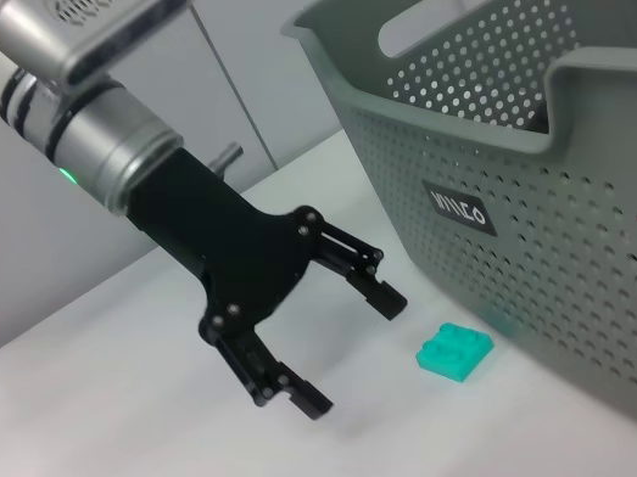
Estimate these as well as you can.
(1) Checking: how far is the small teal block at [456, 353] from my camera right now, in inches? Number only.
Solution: 16.2
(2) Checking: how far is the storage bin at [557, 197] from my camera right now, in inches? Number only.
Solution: 10.8
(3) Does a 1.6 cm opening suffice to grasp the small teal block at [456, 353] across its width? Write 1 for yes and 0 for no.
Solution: 0
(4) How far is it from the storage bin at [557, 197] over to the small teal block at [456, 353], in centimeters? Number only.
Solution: 16.3
